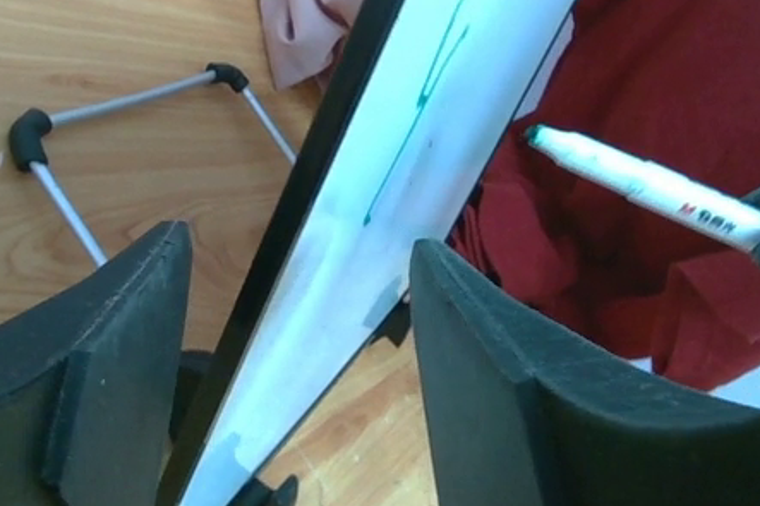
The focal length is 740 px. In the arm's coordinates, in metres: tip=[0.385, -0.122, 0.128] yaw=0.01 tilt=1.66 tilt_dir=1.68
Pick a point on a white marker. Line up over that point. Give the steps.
White marker: at (644, 180)
Spot straight below the gripper: (297, 245)
Gap right in the picture ~ 0.063 m
Gap up in the picture ~ 0.031 m
Picture right, in the arm's axes = (cos(yaw), sin(yaw)) = (cos(0.01), sin(0.01)) = (1.000, 0.010)
Picture up, in the arm's axes = (-sin(yaw), cos(yaw)) = (-0.010, 1.000)
Move = gap right * picture right + gap up * picture up = 0.063 * (1.000, 0.010) + 0.031 * (-0.010, 1.000) = (0.063, 0.032) m
New position = tip + move = (0.385, -0.122) + (0.063, 0.032) = (0.448, -0.090) m
Length of the move = sqrt(0.063**2 + 0.032**2) = 0.071 m
Already lined up (within 0.02 m)? 0.071 >= 0.02, so no
